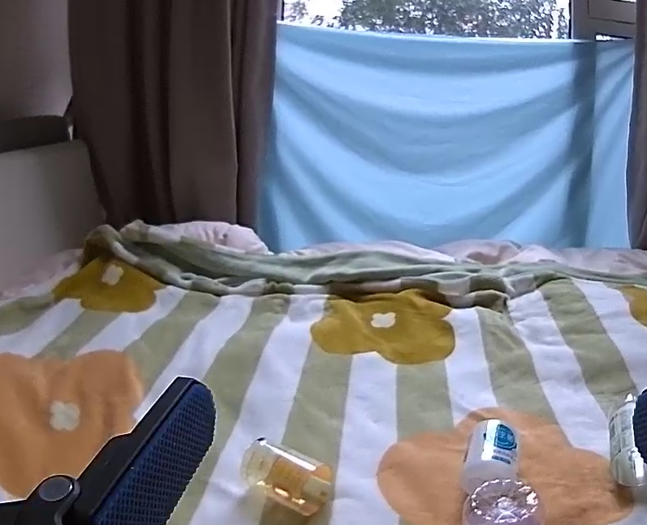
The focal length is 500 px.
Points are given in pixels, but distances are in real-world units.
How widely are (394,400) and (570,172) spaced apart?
1.002 m

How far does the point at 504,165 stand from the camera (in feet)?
4.348

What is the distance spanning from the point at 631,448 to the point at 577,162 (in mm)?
1085

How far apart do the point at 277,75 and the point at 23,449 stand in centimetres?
115.1

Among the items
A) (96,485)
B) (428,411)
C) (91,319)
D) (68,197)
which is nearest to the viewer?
(96,485)

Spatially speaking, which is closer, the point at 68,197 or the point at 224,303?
the point at 224,303

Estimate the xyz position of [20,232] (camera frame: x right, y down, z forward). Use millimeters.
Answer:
(-695, -57, 983)

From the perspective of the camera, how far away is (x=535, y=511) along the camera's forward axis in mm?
307

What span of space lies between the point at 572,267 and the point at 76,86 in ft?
4.516

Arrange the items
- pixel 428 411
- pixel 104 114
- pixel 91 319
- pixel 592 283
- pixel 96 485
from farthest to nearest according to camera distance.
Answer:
1. pixel 104 114
2. pixel 592 283
3. pixel 91 319
4. pixel 428 411
5. pixel 96 485

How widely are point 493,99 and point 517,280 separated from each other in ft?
2.031

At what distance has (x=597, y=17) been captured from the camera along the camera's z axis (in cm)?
116.3

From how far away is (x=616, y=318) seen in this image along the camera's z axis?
0.738 meters

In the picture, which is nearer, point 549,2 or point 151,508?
point 151,508

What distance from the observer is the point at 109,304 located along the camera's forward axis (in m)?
0.843

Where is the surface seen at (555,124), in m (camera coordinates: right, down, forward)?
(0.648, -0.396, 1.271)

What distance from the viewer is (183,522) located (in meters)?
0.444

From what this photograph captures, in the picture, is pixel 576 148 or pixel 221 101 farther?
pixel 576 148

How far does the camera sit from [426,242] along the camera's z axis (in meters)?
1.407

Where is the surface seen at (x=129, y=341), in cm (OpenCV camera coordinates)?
(-30.9, 12.2, 73.9)

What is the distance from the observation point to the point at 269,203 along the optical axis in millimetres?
1454

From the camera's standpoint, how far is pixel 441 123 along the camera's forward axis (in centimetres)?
131.8

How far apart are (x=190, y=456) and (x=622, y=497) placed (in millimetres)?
503
